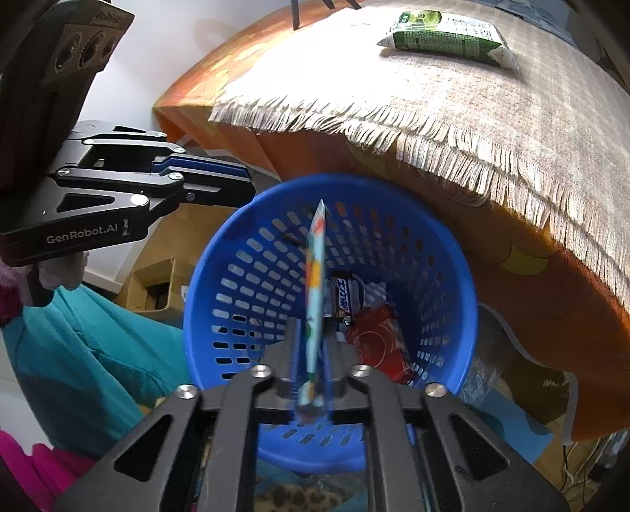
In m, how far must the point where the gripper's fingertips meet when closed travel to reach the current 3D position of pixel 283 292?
0.22

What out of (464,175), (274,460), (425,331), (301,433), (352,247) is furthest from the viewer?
(352,247)

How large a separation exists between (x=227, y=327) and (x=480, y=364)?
37.4cm

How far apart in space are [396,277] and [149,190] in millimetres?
320

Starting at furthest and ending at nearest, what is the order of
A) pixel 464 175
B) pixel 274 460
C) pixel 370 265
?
pixel 370 265 > pixel 274 460 > pixel 464 175

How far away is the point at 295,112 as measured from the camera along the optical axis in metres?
0.17

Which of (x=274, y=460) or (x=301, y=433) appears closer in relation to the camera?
(x=274, y=460)

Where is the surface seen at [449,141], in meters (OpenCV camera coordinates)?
(0.084, -0.073, 0.117)

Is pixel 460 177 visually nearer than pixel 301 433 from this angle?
Yes

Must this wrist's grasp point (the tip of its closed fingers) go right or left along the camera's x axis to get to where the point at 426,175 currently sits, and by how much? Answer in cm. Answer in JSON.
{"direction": "right", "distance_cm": 6.8}

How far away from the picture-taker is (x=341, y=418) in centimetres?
6.6

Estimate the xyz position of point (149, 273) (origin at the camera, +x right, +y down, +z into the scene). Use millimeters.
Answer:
(-433, 30, 550)

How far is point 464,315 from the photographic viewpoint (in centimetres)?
12.9

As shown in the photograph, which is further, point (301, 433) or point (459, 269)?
point (301, 433)

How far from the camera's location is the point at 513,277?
13.1cm

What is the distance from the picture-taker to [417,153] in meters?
0.12

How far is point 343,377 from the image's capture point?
74 mm

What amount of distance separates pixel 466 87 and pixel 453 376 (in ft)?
0.69

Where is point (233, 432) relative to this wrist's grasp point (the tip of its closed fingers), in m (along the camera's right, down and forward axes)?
(-0.021, 0.007, -0.081)

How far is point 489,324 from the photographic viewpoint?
0.28 metres

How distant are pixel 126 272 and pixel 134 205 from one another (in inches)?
36.88

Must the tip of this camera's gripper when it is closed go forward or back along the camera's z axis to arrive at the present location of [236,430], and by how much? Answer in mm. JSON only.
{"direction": "back", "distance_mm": 80}

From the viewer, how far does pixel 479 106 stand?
115 mm

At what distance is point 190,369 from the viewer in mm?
190

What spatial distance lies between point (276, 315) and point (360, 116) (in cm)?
28.4

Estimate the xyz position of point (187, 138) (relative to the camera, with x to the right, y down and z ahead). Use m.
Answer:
(-0.396, -0.400, 0.637)

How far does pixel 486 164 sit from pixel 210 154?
62.4 cm
